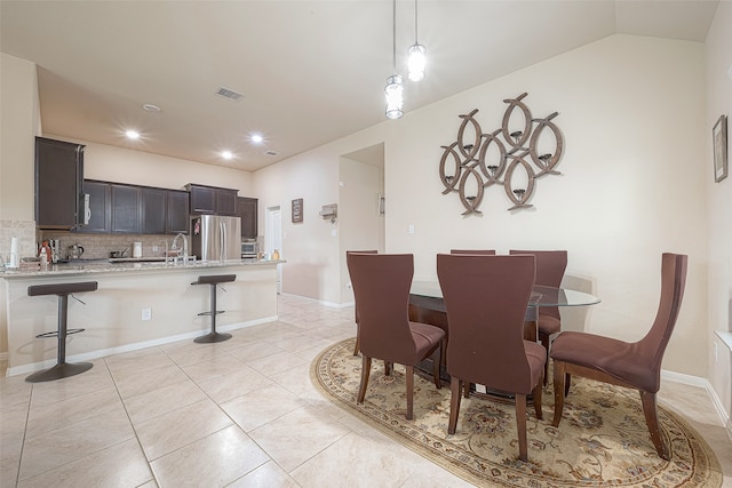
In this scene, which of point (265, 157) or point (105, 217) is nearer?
point (105, 217)

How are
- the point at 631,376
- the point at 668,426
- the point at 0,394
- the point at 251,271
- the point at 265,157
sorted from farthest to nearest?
the point at 265,157
the point at 251,271
the point at 0,394
the point at 668,426
the point at 631,376

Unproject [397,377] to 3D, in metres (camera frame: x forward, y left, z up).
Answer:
(2.44, -0.26, -1.10)

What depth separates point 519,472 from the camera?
1.41 metres

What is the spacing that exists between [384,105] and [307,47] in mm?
1444

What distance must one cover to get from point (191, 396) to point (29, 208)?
266 cm

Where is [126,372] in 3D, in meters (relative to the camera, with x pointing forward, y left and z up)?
(2.57, 2.08, -1.11)

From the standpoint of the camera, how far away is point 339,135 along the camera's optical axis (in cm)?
504

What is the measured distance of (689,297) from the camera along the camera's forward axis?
2322 millimetres

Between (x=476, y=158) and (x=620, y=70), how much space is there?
1.37 meters

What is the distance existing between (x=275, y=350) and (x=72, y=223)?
2.67 meters

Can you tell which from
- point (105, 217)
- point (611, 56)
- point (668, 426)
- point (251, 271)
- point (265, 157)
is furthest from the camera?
point (265, 157)

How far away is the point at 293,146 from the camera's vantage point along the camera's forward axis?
5.59 m

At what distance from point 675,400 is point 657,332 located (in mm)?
1097

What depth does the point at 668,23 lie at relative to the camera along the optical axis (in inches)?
87.9

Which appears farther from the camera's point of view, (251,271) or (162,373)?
(251,271)

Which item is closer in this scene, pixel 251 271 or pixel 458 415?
pixel 458 415

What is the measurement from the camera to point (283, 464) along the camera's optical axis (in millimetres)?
1476

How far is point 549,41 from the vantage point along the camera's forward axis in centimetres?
269

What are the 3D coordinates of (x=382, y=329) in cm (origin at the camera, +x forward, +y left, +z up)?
(191, -11, -55)

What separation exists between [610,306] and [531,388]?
71.8 inches

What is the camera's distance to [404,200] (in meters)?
4.18

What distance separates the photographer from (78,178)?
3.37m
